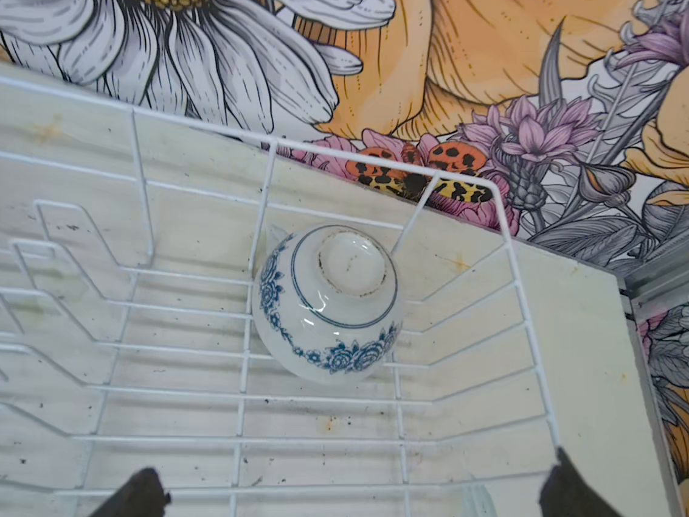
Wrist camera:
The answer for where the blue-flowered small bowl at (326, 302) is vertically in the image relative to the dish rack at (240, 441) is up.
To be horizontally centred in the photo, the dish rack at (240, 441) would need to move right.
